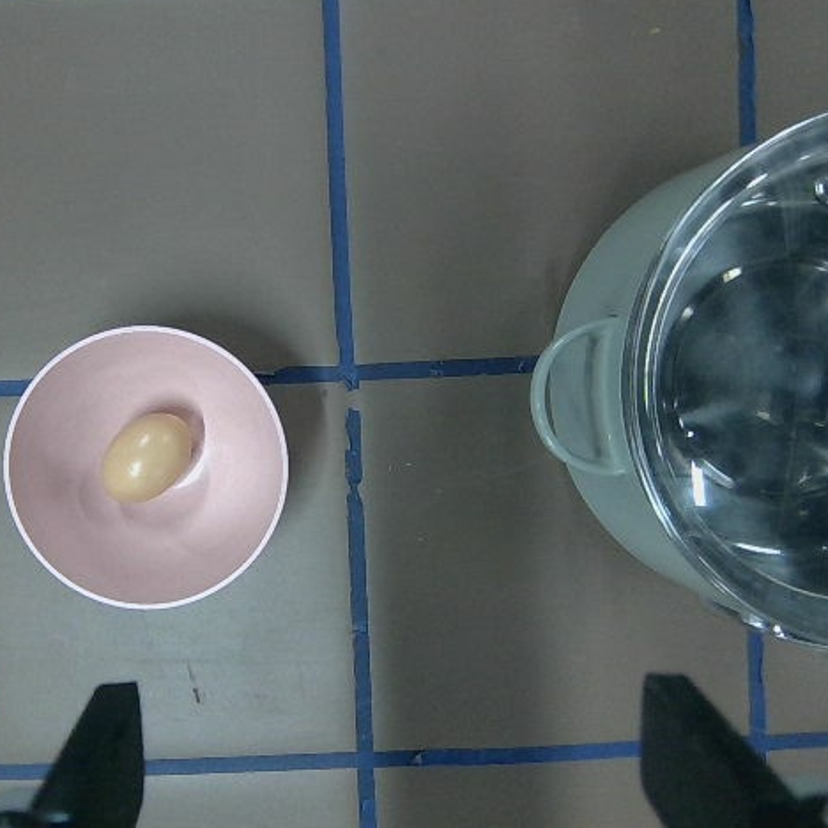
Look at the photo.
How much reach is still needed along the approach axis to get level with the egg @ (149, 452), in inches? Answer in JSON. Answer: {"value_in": 12}
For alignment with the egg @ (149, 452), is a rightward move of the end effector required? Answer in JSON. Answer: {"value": false}
